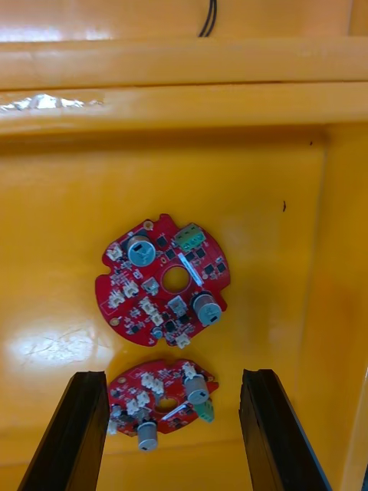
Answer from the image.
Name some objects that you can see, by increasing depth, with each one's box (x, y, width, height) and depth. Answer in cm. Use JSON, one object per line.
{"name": "yellow plastic bin", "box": [0, 0, 368, 491], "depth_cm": 11.7}
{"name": "red circuit board", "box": [95, 214, 135, 133], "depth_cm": 20.7}
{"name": "red circuit board", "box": [108, 359, 111, 78], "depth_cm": 22.4}

